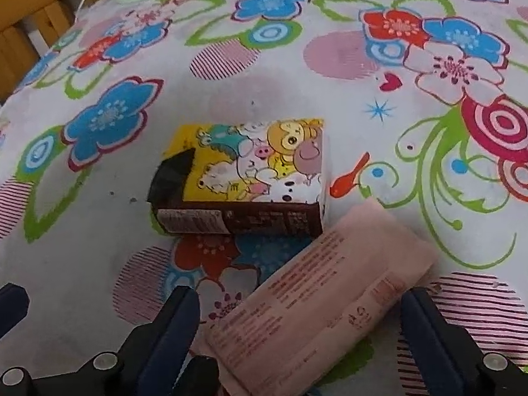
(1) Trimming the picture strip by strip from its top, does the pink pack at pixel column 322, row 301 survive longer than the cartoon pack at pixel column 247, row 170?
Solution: yes
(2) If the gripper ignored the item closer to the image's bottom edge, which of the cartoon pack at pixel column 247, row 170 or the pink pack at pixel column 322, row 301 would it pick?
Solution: the cartoon pack
